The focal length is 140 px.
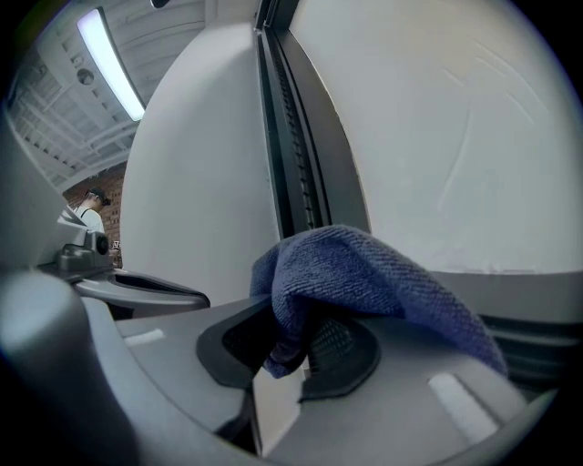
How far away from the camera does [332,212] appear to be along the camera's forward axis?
0.158 metres

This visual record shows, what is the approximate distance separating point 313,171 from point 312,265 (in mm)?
126

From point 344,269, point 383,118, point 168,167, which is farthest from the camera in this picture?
point 168,167

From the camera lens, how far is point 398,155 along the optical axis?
0.106m

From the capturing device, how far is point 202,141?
0.205 m

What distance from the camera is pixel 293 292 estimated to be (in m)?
0.073

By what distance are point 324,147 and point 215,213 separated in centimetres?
18.9

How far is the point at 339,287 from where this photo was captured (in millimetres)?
70

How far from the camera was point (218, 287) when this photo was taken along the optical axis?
0.194 m

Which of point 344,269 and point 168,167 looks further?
point 168,167

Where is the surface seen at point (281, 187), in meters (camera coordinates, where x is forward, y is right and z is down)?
(0.205, -0.016, -0.066)

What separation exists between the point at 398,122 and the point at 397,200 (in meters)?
0.081

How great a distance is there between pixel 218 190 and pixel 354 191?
20.8cm

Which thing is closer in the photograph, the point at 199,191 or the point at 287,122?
the point at 287,122

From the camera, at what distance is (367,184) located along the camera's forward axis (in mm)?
153

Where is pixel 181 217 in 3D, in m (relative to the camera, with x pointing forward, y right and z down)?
(0.187, -0.176, -0.021)

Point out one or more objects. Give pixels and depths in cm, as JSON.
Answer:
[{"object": "cloth", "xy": [364, 273], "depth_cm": 6.8}]

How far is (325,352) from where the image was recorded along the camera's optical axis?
0.226ft
